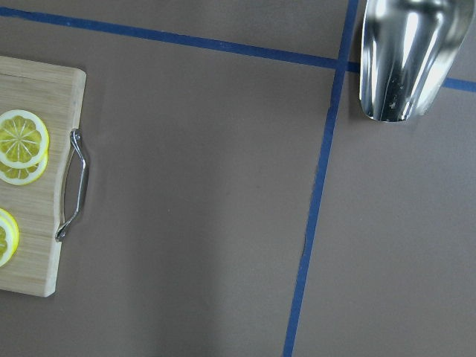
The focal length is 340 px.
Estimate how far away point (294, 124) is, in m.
0.359
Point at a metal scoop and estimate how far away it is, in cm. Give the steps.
Pixel: (405, 56)
Endpoints: (360, 60), (453, 60)
Apparent span = 453 - 360 = 93 px
Physical span ≈ 8.7 cm
Depth = focal length * physical span / apparent span = 340 * 8.7 / 93 = 31.8 cm
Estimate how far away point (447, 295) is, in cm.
36.3
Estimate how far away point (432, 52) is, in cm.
32.7
